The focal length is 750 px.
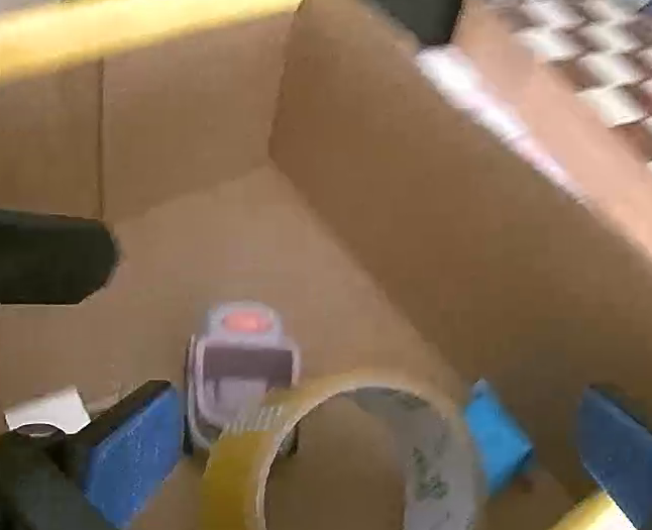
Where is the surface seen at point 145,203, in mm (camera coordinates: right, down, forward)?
(-86, -28, 350)

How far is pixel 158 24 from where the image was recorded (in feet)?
0.906

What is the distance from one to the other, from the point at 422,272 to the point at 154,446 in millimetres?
206

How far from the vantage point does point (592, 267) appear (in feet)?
0.771

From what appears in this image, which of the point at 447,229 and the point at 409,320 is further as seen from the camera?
the point at 409,320

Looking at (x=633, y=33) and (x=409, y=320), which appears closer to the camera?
(x=409, y=320)

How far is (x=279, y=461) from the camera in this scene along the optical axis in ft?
0.922

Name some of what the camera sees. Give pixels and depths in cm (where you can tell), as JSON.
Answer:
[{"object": "small white plug adapter", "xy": [44, 410]}, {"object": "small blue block", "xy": [500, 431], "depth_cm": 27.4}]

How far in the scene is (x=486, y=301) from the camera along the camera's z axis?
0.283 meters

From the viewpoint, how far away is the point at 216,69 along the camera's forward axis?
1.030ft

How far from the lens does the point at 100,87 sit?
0.282 m

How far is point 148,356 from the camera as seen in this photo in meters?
0.302

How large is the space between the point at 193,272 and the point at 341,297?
2.65 inches

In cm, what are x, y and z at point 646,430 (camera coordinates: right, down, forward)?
(4.5, 2.4, 9.9)

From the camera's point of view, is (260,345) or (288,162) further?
(288,162)

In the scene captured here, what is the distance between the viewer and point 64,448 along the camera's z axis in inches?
3.87

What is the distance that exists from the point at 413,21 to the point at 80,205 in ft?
0.877

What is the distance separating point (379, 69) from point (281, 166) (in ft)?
0.332
